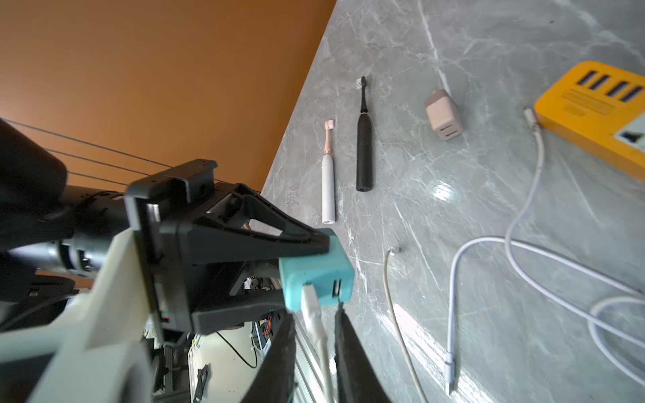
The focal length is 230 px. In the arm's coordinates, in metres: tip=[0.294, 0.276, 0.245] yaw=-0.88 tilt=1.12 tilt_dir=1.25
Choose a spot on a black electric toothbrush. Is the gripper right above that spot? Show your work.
Black electric toothbrush: pixel (363, 139)
Where the gripper would land: (479, 311)
Offset right in the image ~ -0.107 m
Offset up in the image ~ 0.251 m
Image right, in the arm's axes = (cos(yaw), sin(yaw)) = (cos(-0.88), sin(-0.88)) = (0.637, -0.771)
Image up, in the arm's axes = (-sin(yaw), cos(yaw)) = (0.771, 0.637)
Move = offset right * image right + offset up * image up = -0.107 * (0.637, -0.771) + 0.251 * (0.771, 0.637) = (0.125, 0.242) m
New position = tip + move = (0.294, 0.276) + (0.125, 0.242) = (0.419, 0.518) m
Distance to move = sqrt(0.125**2 + 0.242**2) = 0.272 m
Lined up (within 0.02 m)? 0.272 >= 0.02, so no
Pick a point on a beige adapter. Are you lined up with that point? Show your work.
Beige adapter: pixel (442, 111)
Where the gripper would land: (479, 311)
Offset right in the image ~ 0.022 m (as if seen from straight overhead; perspective puts the point's pixel left of the landing spot)
Offset up in the image ~ 0.207 m
Image right, in the arm's axes = (cos(yaw), sin(yaw)) = (cos(-0.88), sin(-0.88)) = (0.637, -0.771)
Image up, in the arm's axes = (-sin(yaw), cos(yaw)) = (0.771, 0.637)
Move = offset right * image right + offset up * image up = 0.022 * (0.637, -0.771) + 0.207 * (0.771, 0.637) = (0.174, 0.115) m
New position = tip + move = (0.294, 0.276) + (0.174, 0.115) = (0.468, 0.391) m
Distance to move = sqrt(0.174**2 + 0.115**2) = 0.209 m
Lined up (within 0.02 m)? 0.209 >= 0.02, so no
